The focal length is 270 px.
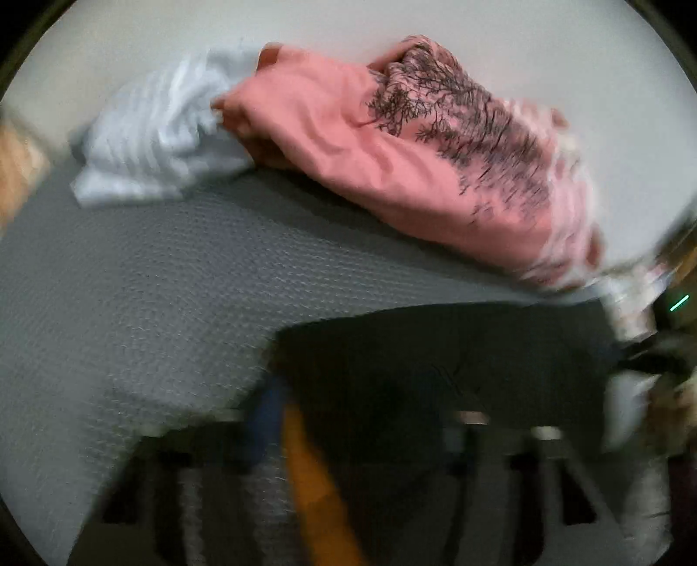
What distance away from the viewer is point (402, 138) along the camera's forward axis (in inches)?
5.75

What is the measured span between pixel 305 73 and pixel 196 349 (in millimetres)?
179

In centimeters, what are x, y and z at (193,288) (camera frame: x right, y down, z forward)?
(-8.0, -0.3, 12.0)

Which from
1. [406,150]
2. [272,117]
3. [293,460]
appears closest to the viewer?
[293,460]

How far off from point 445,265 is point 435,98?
133 mm

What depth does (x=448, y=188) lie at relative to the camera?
145mm

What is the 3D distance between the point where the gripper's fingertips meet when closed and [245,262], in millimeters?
79

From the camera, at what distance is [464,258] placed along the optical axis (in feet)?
0.742

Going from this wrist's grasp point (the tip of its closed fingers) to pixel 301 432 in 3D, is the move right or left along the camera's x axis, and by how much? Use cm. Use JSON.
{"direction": "left", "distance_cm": 2.1}

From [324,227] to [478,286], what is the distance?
5.43 inches

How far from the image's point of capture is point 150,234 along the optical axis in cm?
12.4

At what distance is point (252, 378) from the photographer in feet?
0.360

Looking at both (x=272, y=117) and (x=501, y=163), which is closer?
(x=272, y=117)

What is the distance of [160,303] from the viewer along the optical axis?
10.8 cm

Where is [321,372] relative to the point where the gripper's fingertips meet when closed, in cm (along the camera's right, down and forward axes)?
(-1.3, 0.3, -0.7)

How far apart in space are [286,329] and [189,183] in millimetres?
130

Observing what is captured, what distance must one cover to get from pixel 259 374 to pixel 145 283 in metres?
0.078

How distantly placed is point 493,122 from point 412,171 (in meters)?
0.096

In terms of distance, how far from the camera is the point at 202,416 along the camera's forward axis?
0.092m

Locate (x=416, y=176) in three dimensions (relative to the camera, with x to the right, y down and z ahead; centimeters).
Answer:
(3.9, -6.9, 14.3)

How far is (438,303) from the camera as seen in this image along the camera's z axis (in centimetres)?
18.0

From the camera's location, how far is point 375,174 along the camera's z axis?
0.142 meters

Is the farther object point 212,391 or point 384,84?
point 384,84

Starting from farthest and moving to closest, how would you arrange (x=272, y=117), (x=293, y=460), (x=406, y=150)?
(x=406, y=150) → (x=272, y=117) → (x=293, y=460)

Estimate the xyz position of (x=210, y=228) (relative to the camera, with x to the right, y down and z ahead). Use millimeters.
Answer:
(-85, -39, 143)

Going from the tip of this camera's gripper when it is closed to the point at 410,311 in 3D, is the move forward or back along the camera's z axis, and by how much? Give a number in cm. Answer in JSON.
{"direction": "forward", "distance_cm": 3.3}
